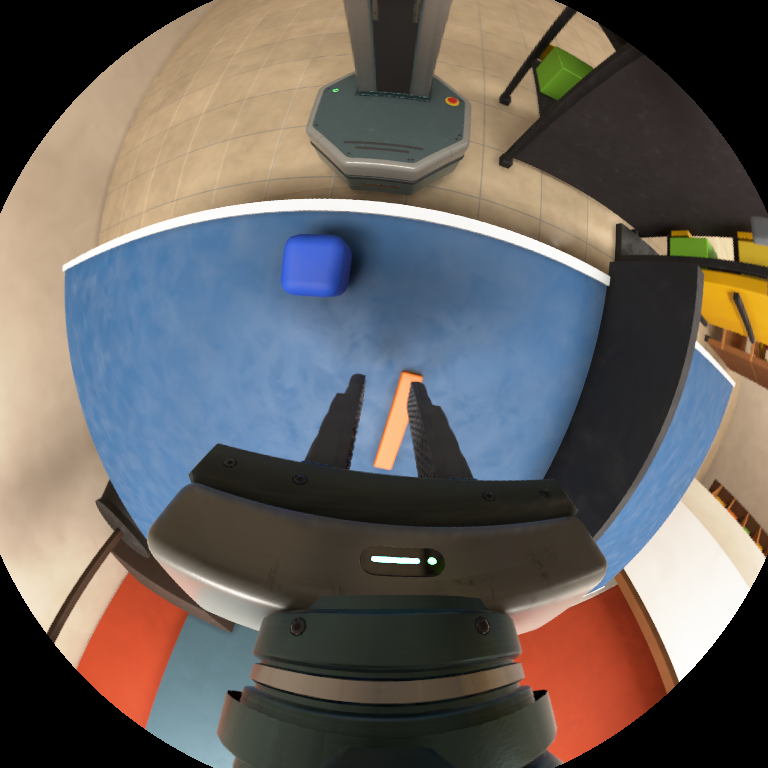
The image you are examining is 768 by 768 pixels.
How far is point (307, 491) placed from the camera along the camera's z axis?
6.4 centimetres

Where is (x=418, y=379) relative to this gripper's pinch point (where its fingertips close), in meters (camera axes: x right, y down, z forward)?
(0.031, -0.010, 0.035)

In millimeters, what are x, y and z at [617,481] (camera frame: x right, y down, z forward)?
(243, 102, 170)

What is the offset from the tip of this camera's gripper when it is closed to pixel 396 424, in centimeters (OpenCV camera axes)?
(1.1, 3.6, 5.3)

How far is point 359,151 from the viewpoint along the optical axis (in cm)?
54.4

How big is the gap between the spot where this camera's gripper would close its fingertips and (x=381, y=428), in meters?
0.077

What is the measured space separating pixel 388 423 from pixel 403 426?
0.016 m

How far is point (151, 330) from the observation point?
9.11 inches

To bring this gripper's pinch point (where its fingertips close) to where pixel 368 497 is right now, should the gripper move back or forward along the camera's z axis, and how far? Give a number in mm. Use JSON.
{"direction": "back", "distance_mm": 142}

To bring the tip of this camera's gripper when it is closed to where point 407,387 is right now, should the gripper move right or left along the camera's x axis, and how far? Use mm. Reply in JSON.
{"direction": "right", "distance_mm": 21}

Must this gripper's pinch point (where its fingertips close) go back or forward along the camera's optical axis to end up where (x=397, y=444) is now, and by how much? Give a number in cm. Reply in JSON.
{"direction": "forward", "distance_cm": 6.2}

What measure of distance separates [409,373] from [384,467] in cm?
11.6

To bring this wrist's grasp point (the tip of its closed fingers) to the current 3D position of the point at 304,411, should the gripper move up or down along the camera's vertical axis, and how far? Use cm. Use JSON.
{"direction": "down", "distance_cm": 2.4}

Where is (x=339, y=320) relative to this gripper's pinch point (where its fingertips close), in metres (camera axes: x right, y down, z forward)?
(-0.044, -0.066, 0.024)

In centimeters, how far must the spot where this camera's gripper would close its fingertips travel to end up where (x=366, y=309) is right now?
8.0

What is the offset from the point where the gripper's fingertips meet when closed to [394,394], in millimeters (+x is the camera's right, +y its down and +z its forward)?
(9, 5, 50)

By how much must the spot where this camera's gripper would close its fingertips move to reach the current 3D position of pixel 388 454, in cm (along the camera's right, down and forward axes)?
(0.3, 7.2, 6.6)

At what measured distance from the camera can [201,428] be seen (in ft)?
0.918

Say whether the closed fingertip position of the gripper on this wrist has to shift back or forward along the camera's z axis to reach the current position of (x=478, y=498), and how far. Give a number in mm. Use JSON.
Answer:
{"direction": "back", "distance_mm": 139}
